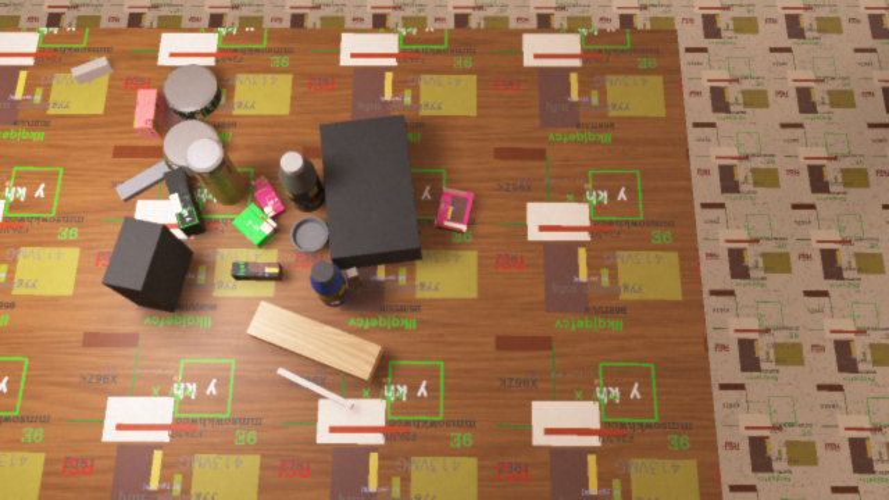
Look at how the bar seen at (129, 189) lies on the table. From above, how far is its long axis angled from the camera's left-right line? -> About 34°.
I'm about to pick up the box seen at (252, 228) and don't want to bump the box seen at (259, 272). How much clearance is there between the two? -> About 2.8cm.
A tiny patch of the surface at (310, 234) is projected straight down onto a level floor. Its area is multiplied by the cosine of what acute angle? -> About 0°.
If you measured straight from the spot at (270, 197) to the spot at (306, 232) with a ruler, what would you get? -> About 7.7cm.
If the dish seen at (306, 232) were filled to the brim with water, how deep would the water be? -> About 1.0cm.
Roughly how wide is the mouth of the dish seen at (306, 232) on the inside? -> About 4.9cm.
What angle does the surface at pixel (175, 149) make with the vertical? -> About 90°.
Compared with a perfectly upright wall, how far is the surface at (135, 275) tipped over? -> About 90°.
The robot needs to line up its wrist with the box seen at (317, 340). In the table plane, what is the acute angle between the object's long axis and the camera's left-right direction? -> About 21°.
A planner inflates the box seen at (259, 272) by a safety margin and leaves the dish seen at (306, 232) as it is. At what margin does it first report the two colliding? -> About 3.3cm.
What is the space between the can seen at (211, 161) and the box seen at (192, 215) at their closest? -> About 2.5cm.
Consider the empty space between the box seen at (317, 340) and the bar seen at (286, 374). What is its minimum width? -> About 2.6cm.
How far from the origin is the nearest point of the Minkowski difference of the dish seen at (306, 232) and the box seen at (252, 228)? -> About 1.9cm.
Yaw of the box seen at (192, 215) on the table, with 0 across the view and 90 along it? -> About 69°.
